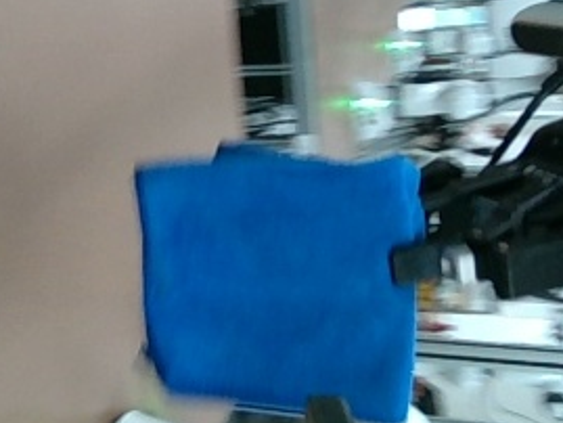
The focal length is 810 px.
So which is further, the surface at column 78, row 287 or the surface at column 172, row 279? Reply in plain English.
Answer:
The surface at column 78, row 287 is further.
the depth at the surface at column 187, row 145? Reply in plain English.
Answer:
127.4 centimeters or so.
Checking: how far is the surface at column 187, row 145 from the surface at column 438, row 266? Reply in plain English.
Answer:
The distance is about 87.9 centimeters.
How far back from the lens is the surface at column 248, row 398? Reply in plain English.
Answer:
About 46.0 centimeters.
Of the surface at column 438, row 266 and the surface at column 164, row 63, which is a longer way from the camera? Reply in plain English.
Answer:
It would be the surface at column 164, row 63.
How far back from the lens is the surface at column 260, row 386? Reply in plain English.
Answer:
The camera is 45.8 centimeters from the surface at column 260, row 386.
